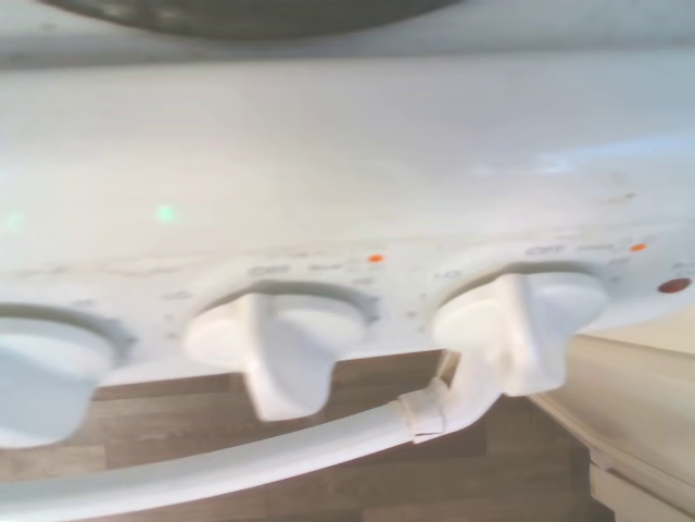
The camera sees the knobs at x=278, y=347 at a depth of 16.0 cm.
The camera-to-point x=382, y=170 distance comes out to 13.4 cm.
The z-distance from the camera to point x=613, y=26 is 14.5 cm.
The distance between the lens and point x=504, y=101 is 13.3 cm.
